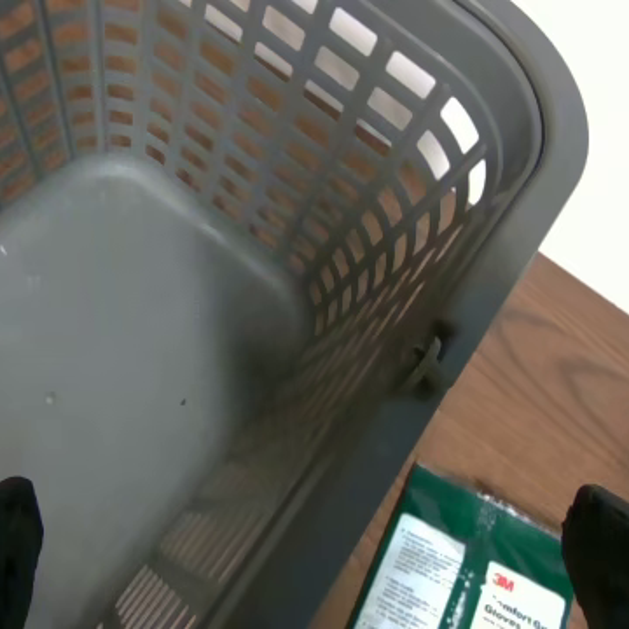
How far forward along the gripper's pointing direction does the grey basket located at (509, 193) sit relative to the gripper's fingertips?

14.1 centimetres

Which direction and how far sideways to align the fingertips with the grey basket located at (509, 193)?

right 7.7 centimetres

